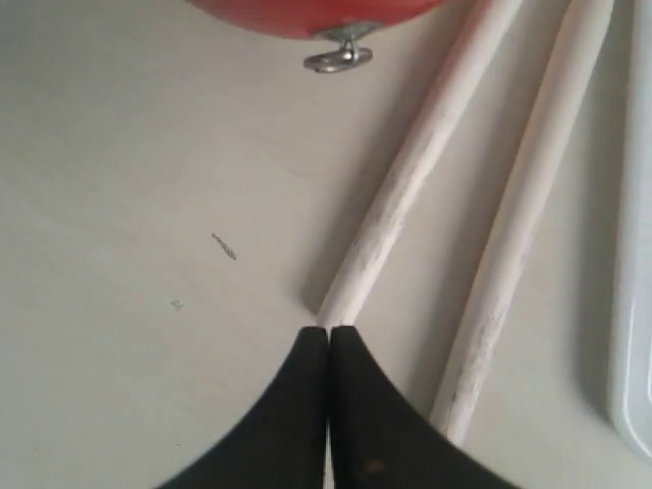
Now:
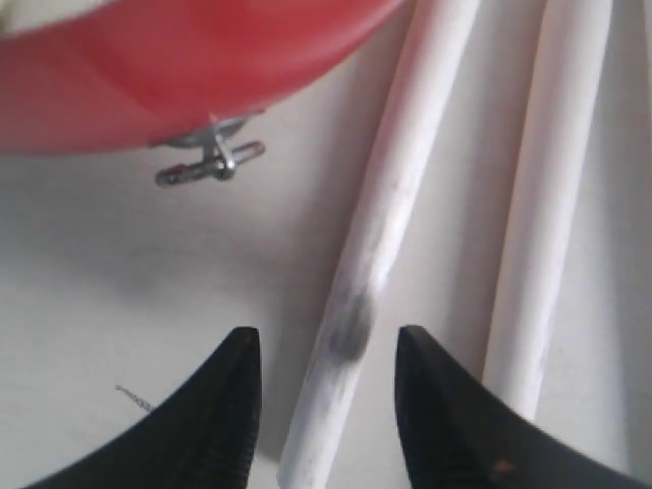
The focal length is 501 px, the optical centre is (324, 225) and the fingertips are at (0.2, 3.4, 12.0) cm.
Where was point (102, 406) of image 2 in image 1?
[197, 248]
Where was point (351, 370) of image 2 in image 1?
[387, 241]
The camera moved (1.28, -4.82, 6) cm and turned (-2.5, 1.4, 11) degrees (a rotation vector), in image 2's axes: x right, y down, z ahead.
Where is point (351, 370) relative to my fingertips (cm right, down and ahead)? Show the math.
In image 1: (387, 241)
Lens distortion: small
Without the rotation = (387, 241) rotated by (2.5, -1.4, -11) degrees = (374, 208)
Shift in y = 208 - 370 = -162 px
Pixels from centre = 208 - 225 = -17 px
Depth = (focal length · move down - pixels from centre · move ahead) / shift = (501 · (-4.82) - (-17) · 6) / (-162) = (-2414.82 - (-102)) / (-162) = -2312.82 / (-162) = 14.3 cm
Right of the camera = (x - centre x) · depth / focal length = (351 - 324) · 14.3 / 501 = 0.8 cm
Down from the camera = (y - centre y) · depth / focal length = (370 - 225) · 14.3 / 501 = 4.1 cm
From the fingertips = (right, down, depth) - fingertips = (0.8, 4.1, 14.3) - (0.2, 3.4, 12.0) = (0.6, 0.7, 2.3) cm
Between the fingers? no
